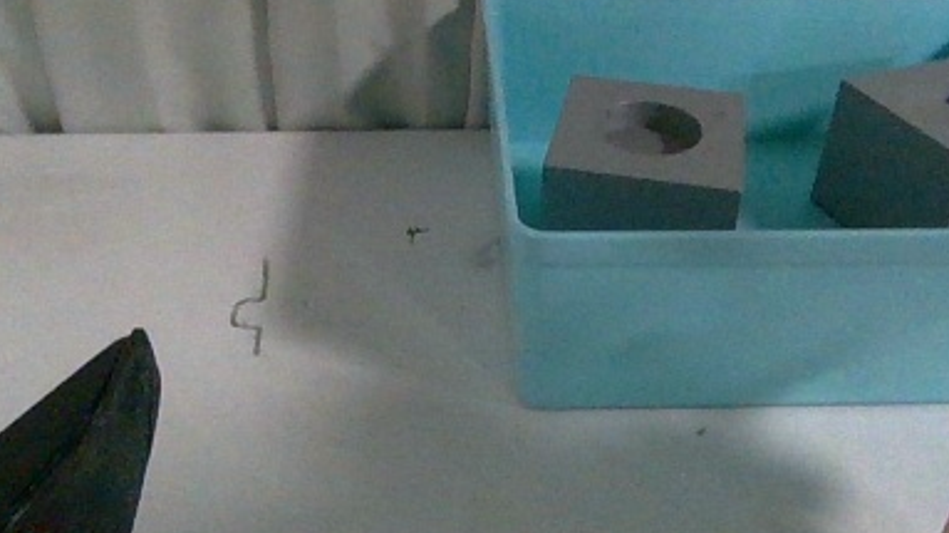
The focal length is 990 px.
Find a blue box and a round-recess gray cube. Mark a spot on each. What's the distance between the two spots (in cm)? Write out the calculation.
Blue box: at (752, 316), depth ≈ 40.2 cm
Round-recess gray cube: at (650, 157), depth ≈ 44.0 cm
Difference in the image plane ≈ 7.2 cm
Depth difference = 44.0 - 40.2 = 3.8 cm
Distance = sqrt(difference in the image plane^2 + depth difference^2) = sqrt(7.2^2 + 3.8^2) = 8.1 cm
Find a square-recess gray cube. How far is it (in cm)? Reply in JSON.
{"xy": [940, 152], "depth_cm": 47.5}
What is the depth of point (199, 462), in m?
0.41
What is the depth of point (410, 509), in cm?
39.2
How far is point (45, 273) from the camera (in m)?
0.51
